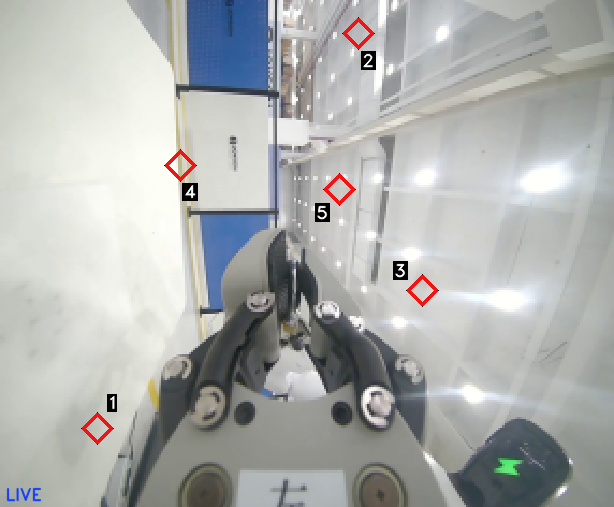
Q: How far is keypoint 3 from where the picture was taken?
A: 777cm
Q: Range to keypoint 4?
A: 277cm
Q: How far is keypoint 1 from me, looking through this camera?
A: 25cm
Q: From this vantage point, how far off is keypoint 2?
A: 968cm
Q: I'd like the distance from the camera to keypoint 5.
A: 1239cm
